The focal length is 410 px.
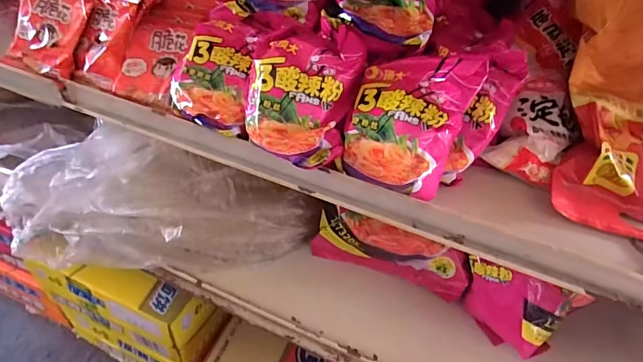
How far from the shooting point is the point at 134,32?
0.52 metres

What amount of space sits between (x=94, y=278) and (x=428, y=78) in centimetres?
61.8

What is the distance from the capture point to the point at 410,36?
16.18 inches

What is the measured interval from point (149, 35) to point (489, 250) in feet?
1.58

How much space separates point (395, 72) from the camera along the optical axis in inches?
16.31

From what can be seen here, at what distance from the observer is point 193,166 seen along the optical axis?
564 millimetres

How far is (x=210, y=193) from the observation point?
545 millimetres

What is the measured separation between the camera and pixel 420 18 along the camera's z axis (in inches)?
16.23

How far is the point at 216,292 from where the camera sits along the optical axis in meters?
0.55

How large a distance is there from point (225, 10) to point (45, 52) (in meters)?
0.26

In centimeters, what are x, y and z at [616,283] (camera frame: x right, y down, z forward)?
(26.3, 9.1, 36.2)

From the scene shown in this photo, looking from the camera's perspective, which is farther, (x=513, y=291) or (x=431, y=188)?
(x=513, y=291)

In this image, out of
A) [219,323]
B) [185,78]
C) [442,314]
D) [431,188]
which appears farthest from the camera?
[219,323]

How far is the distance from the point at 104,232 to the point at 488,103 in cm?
50.8

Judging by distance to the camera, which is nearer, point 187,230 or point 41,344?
point 187,230

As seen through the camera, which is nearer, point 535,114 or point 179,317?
point 535,114

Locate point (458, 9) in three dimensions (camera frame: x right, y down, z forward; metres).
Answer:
(0.165, -0.206, 0.484)

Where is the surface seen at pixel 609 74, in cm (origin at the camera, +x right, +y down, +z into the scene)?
(31.2, -11.5, 43.7)

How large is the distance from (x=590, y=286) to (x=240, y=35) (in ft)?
1.45

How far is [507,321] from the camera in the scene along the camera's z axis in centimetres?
49.1

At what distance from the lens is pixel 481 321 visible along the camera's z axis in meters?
0.52

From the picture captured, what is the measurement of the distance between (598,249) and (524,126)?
0.459 feet

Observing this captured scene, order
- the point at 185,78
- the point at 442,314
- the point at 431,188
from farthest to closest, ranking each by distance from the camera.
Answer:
1. the point at 442,314
2. the point at 185,78
3. the point at 431,188
